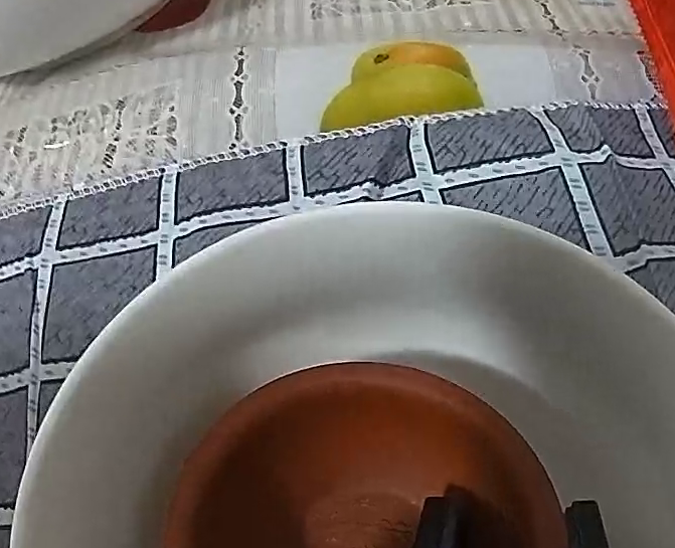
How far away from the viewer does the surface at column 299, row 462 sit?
11.0 cm.
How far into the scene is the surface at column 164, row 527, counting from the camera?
10.3 cm.
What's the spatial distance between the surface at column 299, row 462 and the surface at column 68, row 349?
9.5 cm.
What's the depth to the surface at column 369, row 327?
11.7 cm.
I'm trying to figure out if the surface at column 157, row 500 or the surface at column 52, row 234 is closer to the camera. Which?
The surface at column 157, row 500.
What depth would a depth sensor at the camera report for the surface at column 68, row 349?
17.0 cm.
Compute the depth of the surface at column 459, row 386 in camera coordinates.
11.0 cm.
